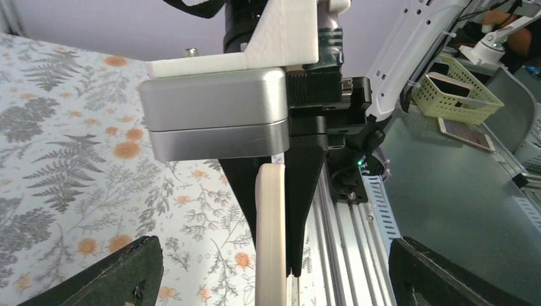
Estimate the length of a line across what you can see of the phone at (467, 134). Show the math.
Actual size ≈ 16.0 cm
Edge pixels: (438, 123), (492, 144)
Size in pixels = √((492 − 438)² + (144 − 123)²) = 58 px
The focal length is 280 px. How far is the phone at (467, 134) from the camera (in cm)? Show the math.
Depth = focal length × actual size / size in pixels = 280 × 16.0 / 58 = 77.2 cm
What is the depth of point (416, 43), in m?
0.349
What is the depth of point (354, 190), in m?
0.520
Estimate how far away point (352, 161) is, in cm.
51.9
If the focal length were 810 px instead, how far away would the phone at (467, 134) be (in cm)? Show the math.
Depth = focal length × actual size / size in pixels = 810 × 16.0 / 58 = 223.4 cm
